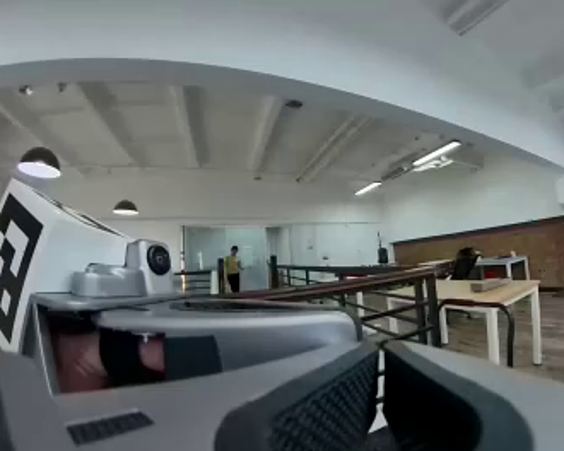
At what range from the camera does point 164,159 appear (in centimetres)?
647.8

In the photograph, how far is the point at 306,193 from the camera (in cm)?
717.1

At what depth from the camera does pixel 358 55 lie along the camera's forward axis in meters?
1.517

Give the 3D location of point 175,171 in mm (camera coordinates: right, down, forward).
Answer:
(-2805, -1344, 6906)

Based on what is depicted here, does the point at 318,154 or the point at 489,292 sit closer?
the point at 489,292

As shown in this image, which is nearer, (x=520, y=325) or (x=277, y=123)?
(x=520, y=325)

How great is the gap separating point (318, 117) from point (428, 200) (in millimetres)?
3674

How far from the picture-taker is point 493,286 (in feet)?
4.966

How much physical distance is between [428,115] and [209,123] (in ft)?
13.835

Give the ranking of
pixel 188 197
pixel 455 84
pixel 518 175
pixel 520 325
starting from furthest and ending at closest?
pixel 188 197 > pixel 518 175 > pixel 520 325 > pixel 455 84

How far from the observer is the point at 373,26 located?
1591 millimetres

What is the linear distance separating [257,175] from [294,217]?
150.7 centimetres

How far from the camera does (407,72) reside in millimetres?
1605

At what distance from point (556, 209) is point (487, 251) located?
1.770 metres

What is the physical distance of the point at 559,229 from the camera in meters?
2.677

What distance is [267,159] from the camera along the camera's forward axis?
6.271 m

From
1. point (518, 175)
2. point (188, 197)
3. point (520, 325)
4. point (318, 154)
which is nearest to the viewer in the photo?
point (520, 325)

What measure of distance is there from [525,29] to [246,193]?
21.772 ft

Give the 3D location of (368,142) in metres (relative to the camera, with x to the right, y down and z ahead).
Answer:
(1.695, -1.730, 4.954)

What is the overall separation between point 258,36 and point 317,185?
593.3 cm

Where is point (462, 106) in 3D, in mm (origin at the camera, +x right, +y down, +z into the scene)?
(1477, -1059, 1712)

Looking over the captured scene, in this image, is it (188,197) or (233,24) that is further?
(188,197)

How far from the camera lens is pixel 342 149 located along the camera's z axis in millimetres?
5178
